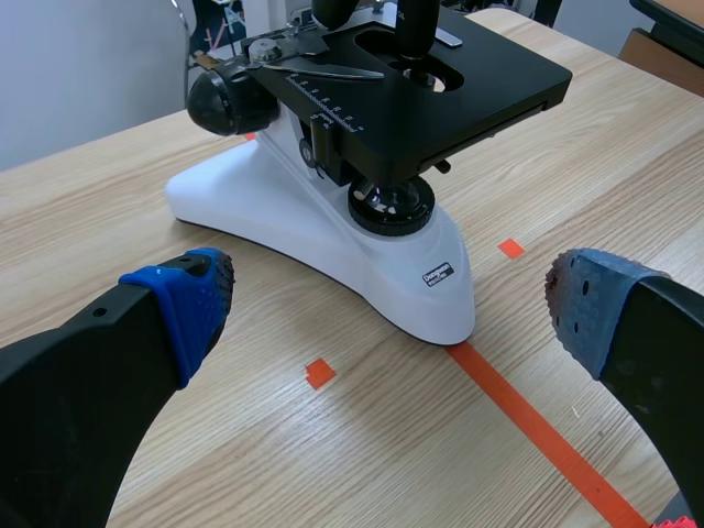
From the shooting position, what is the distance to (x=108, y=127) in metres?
1.292

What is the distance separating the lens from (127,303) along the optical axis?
8.3 cm

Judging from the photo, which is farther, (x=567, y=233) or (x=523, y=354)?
(x=567, y=233)

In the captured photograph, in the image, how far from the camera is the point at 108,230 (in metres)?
0.410

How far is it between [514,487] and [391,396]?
99 millimetres

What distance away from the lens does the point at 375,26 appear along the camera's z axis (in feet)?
0.899

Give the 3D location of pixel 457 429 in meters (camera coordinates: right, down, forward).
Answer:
(0.071, 0.110, 0.301)

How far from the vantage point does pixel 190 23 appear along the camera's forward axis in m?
1.160

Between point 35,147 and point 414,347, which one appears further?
point 35,147

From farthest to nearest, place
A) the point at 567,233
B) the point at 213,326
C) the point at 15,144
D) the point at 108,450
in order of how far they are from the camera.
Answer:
the point at 15,144 → the point at 567,233 → the point at 213,326 → the point at 108,450

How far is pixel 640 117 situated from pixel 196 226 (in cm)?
56.3

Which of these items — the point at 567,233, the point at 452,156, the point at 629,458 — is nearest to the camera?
the point at 629,458

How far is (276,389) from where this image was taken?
12.45 inches

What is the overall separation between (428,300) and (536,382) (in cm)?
10.6

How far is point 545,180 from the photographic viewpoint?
470 millimetres

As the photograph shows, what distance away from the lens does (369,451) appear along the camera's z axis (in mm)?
291

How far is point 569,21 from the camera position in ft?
5.818

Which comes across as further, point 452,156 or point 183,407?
point 452,156

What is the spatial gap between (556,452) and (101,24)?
1411mm

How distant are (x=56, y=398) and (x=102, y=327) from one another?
0.014 meters

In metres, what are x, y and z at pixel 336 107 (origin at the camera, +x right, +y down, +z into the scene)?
(-0.010, -0.085, 0.223)

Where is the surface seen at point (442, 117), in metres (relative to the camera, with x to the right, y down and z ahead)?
(0.044, -0.078, 0.216)

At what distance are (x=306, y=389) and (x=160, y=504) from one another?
0.116m
